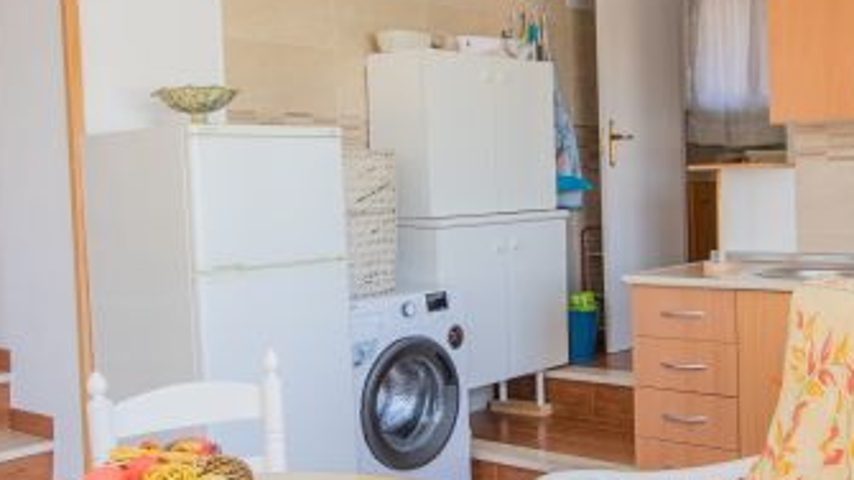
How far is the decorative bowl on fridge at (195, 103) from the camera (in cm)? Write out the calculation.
Edges: (152, 94), (238, 94)
Real size ≈ 27.7 cm
Size in pixels = 238 - 152 = 86 px
Focal length ≈ 1170 px
Distance = focal length × real size / size in pixels = 1170 × 27.7 / 86 = 376.8 cm
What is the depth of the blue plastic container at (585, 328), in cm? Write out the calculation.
Edges: (583, 291), (583, 365)
Real size ≈ 36.7 cm
Size in pixels = 365 - 291 = 74 px
Distance = focal length × real size / size in pixels = 1170 × 36.7 / 74 = 580.3 cm
